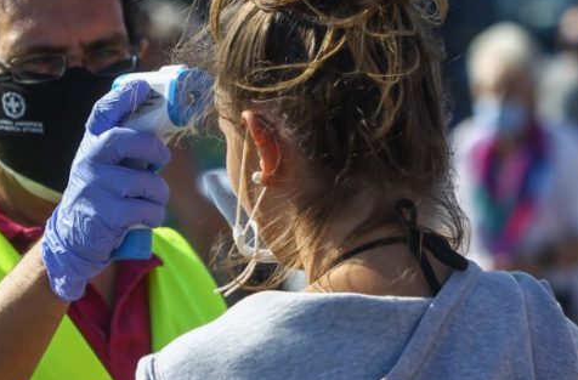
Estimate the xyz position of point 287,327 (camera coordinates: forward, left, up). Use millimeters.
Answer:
(3794, 2, -136)

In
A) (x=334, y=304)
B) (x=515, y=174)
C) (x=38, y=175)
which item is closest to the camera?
(x=334, y=304)

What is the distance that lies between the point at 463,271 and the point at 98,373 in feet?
3.83

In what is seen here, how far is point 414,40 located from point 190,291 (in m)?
1.57

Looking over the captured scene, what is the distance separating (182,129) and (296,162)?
1.19 ft

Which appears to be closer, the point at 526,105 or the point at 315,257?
the point at 315,257

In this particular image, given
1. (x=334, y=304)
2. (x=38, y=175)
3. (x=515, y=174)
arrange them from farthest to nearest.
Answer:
(x=515, y=174) > (x=38, y=175) > (x=334, y=304)

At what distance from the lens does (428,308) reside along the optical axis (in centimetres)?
387

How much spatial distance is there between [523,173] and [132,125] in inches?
413

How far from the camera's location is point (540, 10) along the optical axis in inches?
1036

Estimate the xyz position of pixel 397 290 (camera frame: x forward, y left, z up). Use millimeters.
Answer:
(3966, -113, -105)

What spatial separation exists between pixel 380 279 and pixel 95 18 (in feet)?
4.79

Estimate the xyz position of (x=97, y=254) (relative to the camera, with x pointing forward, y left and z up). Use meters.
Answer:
(4.36, 0.22, -0.07)

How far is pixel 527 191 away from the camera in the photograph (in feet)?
48.1

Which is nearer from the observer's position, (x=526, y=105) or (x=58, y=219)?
(x=58, y=219)

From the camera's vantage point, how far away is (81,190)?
434 cm

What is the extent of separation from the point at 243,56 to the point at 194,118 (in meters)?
0.27

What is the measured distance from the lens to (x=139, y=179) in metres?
4.32

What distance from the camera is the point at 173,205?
39.1ft

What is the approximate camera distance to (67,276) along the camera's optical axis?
4382mm

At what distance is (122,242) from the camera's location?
4410 millimetres

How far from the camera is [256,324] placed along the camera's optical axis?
3815 mm
